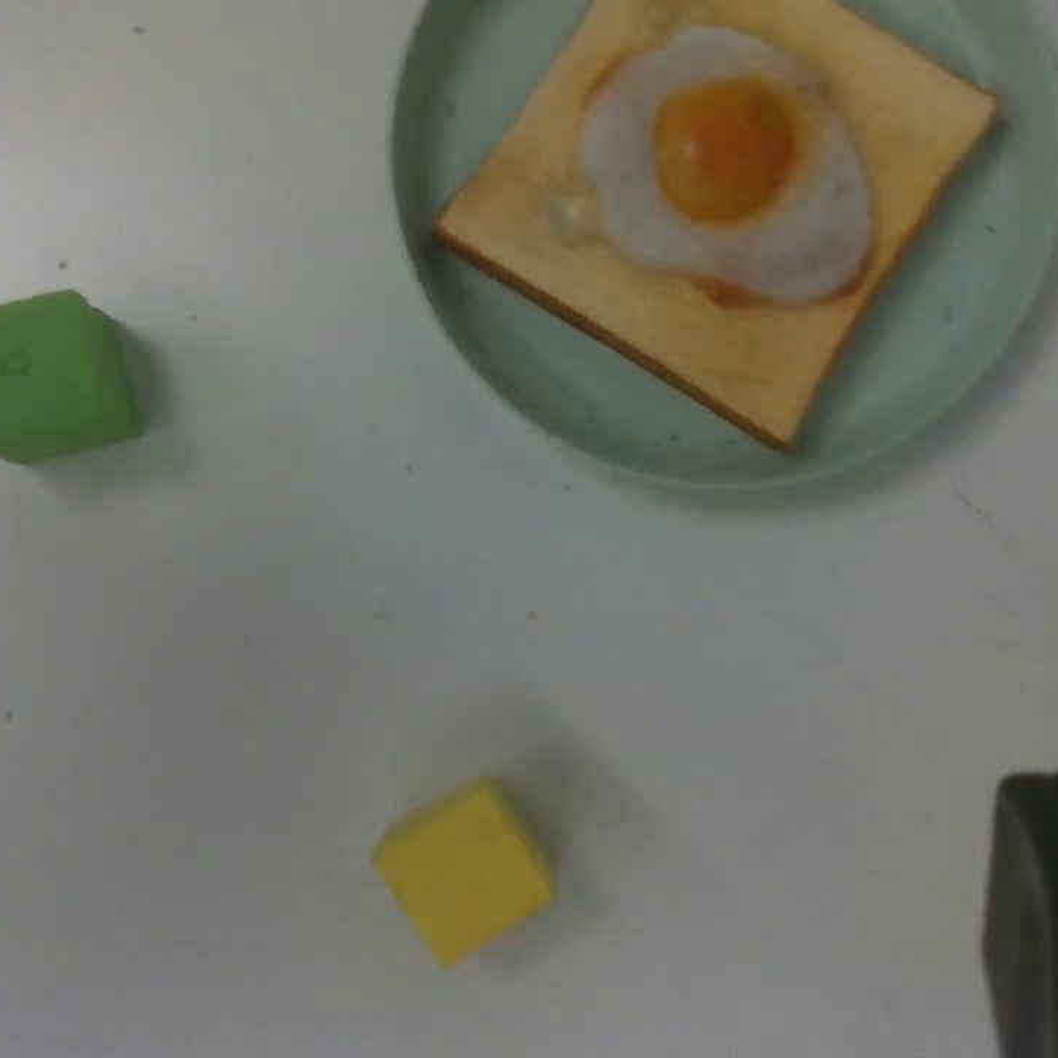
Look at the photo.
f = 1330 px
Which way, right or left in the camera view, would the yellow cube located at (459, 857) need to slide to close the horizontal gap with the green cube located at (34, 350)? Left
Passing an item from the spot of the green cube located at (34, 350) to the spot of the yellow cube located at (459, 857), which image direction does it move: left or right? Right
If the screen darkens row by row starting at the bottom, which of the green cube located at (34, 350) or the yellow cube located at (459, 857) goes dark first? The yellow cube
